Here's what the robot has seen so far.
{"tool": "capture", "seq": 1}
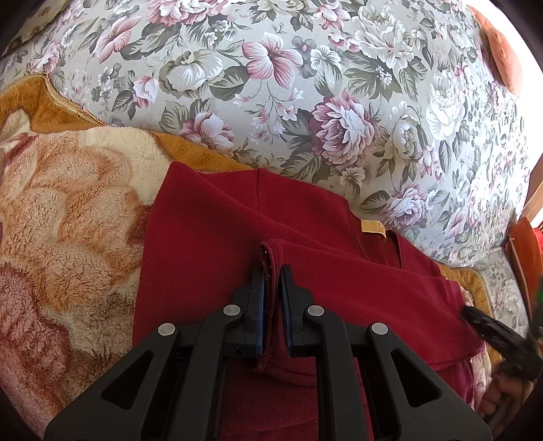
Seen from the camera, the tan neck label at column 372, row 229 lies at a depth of 23.4 cm.
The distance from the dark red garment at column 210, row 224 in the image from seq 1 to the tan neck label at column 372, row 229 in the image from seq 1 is 19.5 cm.
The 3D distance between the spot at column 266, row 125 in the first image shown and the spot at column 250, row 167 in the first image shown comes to 4.8 cm.
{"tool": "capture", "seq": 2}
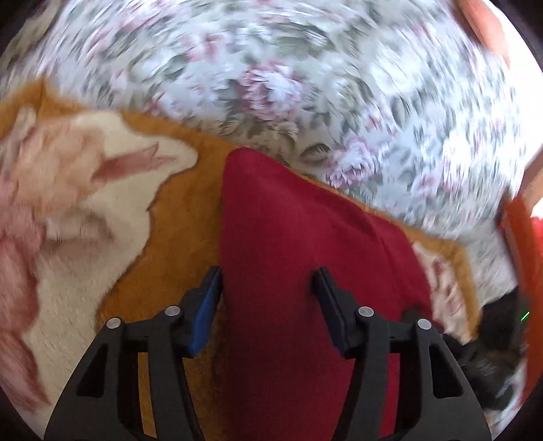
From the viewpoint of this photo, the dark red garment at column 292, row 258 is 10.6 cm away.
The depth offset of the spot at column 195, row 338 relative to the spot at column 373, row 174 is -22.4 cm.
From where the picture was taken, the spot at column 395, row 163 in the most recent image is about 27.5 cm away.
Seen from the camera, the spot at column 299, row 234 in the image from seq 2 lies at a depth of 11.6 cm.
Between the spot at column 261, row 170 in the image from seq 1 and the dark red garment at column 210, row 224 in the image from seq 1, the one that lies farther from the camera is the spot at column 261, row 170 in the image from seq 1.
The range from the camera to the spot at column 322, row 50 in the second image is 19.6 cm.
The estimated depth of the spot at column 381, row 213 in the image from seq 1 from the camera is 25.8 cm.
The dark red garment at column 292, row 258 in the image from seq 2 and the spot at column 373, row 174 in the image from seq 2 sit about 25.0 cm from each other.
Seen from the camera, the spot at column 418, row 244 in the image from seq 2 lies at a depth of 31.5 cm.
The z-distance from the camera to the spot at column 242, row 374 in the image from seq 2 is 8.1 cm.
